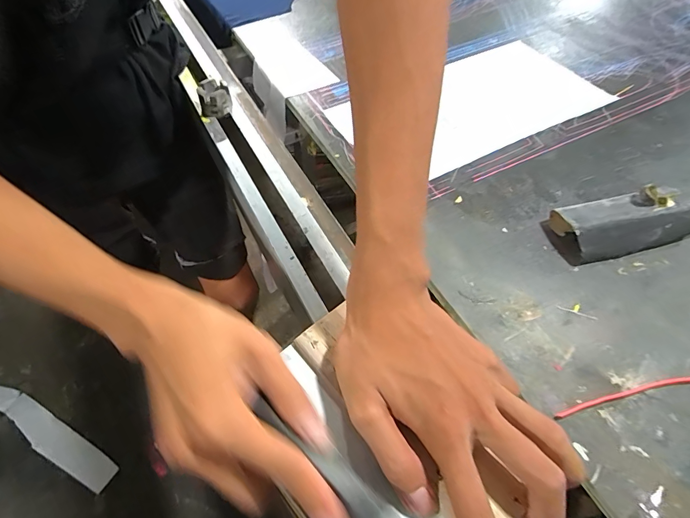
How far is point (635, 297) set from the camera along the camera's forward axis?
0.377 metres

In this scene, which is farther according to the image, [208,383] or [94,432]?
[94,432]

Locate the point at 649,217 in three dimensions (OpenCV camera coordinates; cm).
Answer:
(28.1, -3.9, 39.8)

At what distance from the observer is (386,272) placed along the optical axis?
249 millimetres

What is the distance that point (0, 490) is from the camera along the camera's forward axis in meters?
0.857

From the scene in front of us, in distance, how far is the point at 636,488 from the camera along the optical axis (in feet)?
0.948

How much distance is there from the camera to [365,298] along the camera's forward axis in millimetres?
251

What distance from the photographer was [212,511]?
88.7cm

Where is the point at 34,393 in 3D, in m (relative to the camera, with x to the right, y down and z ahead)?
(-0.867, 0.375, 0.984)

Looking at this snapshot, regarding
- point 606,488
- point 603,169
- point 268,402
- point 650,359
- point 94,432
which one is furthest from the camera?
point 94,432

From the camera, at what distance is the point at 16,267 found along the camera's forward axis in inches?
9.26

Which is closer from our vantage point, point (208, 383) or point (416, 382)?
point (208, 383)

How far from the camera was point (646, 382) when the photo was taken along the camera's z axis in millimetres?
331

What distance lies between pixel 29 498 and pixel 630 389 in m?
1.221

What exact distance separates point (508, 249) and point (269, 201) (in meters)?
0.237

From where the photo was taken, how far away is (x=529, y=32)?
0.611m

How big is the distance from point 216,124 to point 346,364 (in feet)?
1.062

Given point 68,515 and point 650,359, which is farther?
point 68,515

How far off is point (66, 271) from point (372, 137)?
21.2 cm

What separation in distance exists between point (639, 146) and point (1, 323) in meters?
1.556

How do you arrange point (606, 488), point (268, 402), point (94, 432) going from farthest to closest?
1. point (94, 432)
2. point (606, 488)
3. point (268, 402)

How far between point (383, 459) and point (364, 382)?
4.3 centimetres

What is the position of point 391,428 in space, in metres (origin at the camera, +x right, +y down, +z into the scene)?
(0.025, 0.098, 0.228)
